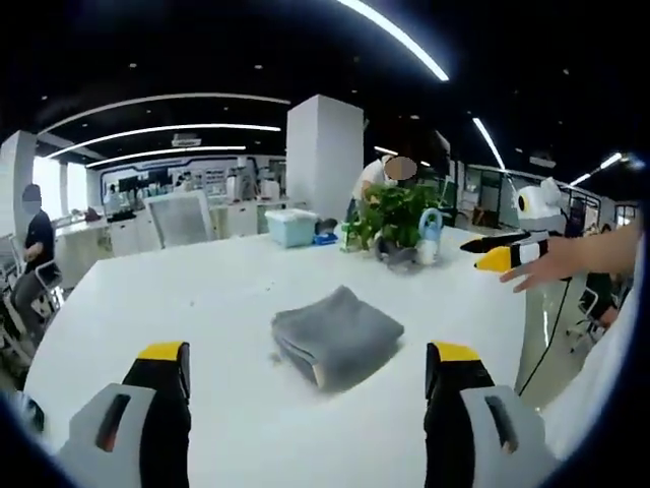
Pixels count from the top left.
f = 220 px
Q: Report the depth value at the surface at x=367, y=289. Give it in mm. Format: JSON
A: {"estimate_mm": 561}
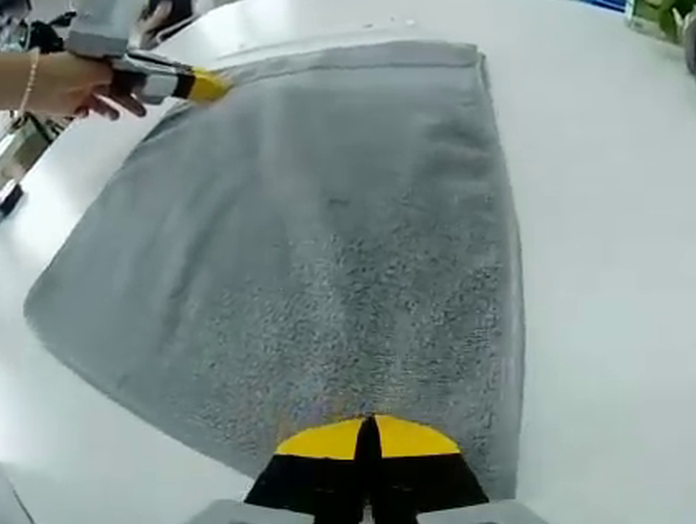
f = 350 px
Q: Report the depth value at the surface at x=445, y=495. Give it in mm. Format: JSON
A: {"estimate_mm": 64}
